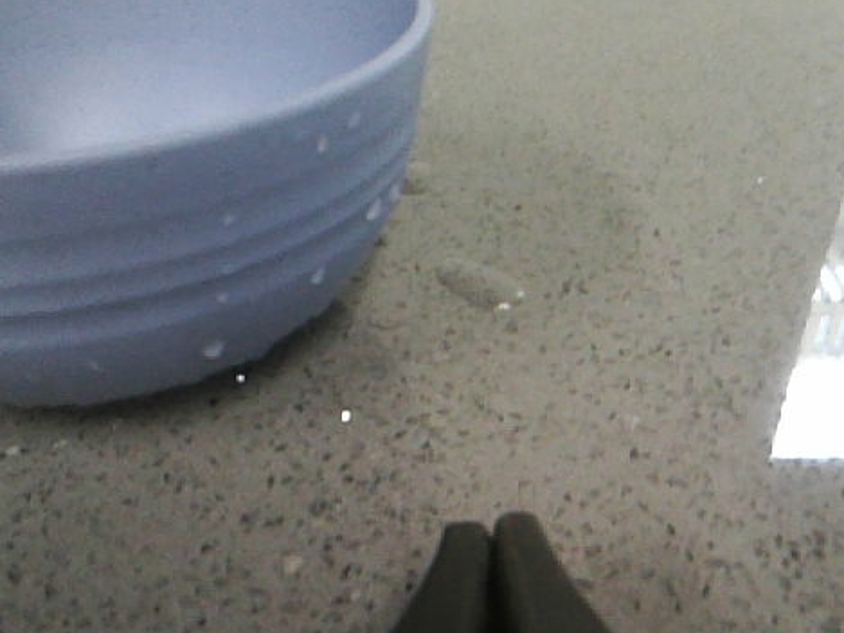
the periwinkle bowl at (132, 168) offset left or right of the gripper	left: 5 cm
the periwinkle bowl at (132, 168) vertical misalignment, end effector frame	up: 5 cm
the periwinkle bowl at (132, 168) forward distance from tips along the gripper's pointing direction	2 cm
